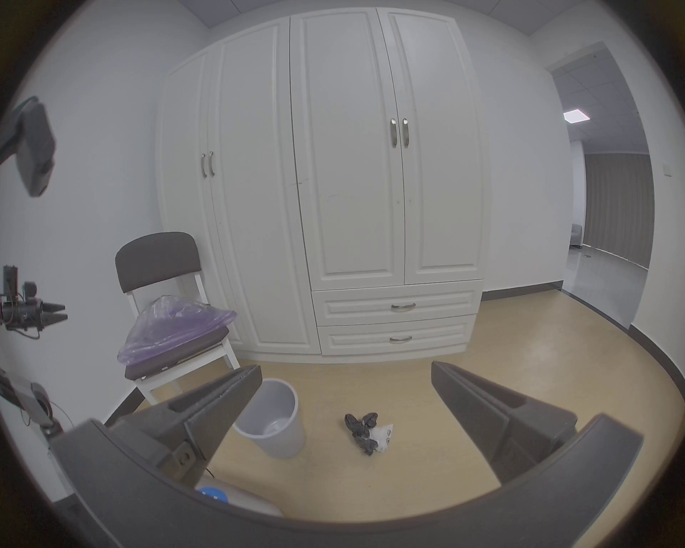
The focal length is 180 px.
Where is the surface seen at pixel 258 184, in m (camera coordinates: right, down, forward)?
(-0.334, -0.355, 0.651)

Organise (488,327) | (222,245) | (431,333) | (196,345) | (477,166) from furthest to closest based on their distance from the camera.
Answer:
(488,327), (431,333), (222,245), (477,166), (196,345)

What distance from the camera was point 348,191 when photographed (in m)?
0.652

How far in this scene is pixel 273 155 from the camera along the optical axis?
0.611 meters

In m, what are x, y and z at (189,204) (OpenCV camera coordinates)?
(-0.718, -0.328, 0.680)

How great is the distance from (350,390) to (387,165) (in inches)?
37.78

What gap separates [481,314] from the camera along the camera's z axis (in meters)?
1.195

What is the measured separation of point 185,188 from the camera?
0.654 m

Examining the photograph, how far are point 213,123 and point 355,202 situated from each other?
2.390 feet

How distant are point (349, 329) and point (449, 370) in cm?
80.2

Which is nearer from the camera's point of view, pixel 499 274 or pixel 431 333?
pixel 431 333

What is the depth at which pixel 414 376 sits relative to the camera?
806 mm

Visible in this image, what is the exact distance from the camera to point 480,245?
27.06 inches

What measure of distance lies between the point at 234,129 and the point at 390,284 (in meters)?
0.929

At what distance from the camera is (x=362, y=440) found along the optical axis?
0.472m

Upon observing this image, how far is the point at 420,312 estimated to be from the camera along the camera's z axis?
2.633 feet

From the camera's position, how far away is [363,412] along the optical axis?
2.156ft

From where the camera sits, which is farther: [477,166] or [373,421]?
[477,166]

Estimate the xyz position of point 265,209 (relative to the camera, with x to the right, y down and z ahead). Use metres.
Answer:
(-0.305, -0.260, 0.684)

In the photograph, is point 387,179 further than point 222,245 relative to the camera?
No

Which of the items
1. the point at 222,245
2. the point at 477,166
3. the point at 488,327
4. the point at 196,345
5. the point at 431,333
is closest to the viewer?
the point at 196,345

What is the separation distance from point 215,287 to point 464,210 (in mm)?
1190

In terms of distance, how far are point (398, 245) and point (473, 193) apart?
386 millimetres
